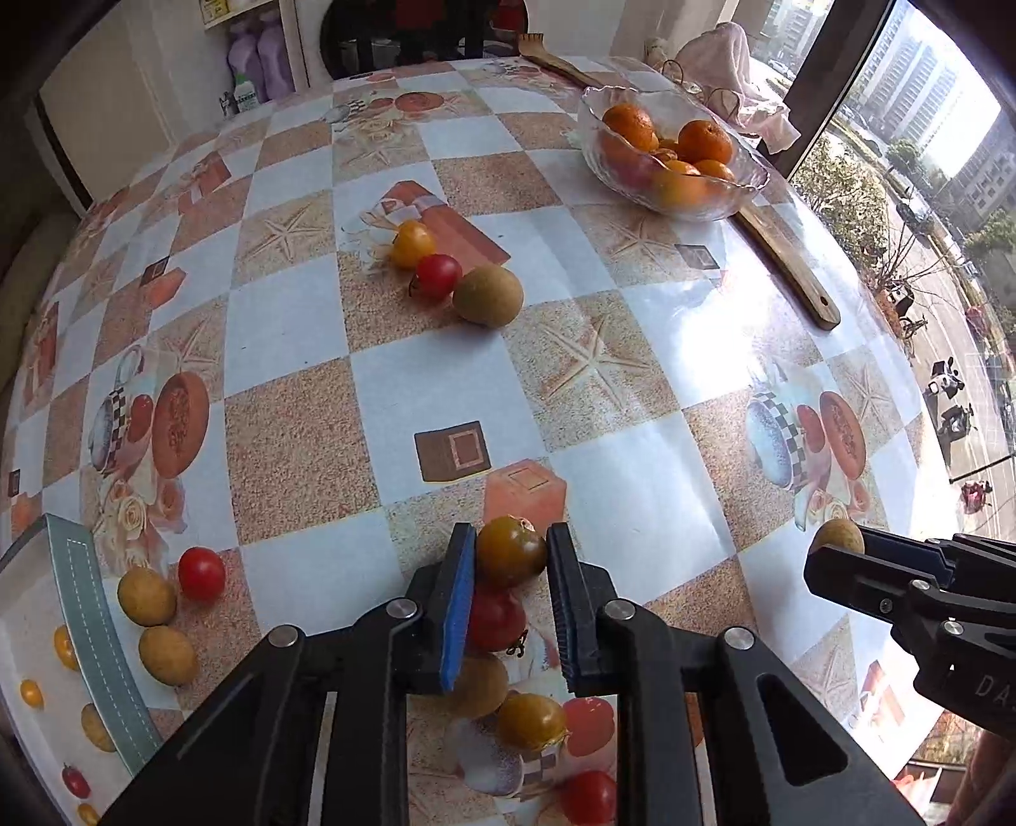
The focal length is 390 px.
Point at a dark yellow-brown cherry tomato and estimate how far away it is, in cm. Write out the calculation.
Pixel: (510, 550)
Opposite edges: (511, 515), (511, 589)
Span in pixels = 589 - 515 = 74 px
Real span ≈ 2.3 cm
Depth = focal length * real span / span in pixels = 390 * 2.3 / 74 = 12.1 cm
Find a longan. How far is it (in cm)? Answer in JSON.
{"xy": [487, 296], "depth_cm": 14.4}
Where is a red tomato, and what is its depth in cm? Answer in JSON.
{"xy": [202, 574], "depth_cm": 10.2}
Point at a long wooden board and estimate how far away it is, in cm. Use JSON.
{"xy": [788, 261], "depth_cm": 19.4}
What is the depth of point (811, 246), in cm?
21.0
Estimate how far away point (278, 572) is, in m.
0.121
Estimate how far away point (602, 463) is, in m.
0.146
